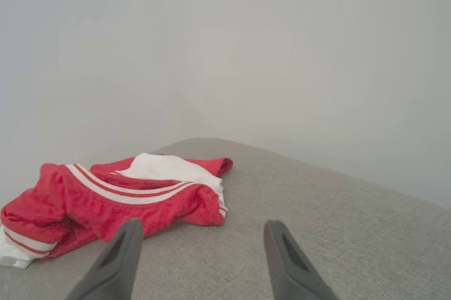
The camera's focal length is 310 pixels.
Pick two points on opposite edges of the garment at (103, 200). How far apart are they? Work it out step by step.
Actual size ≈ 25.5 cm
Edges: (1, 223), (225, 174)
Size in pixels = √((225 - 1)² + (223 - 174)²) = 229 px
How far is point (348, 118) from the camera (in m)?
0.492
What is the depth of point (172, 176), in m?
0.340
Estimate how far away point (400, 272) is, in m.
0.229
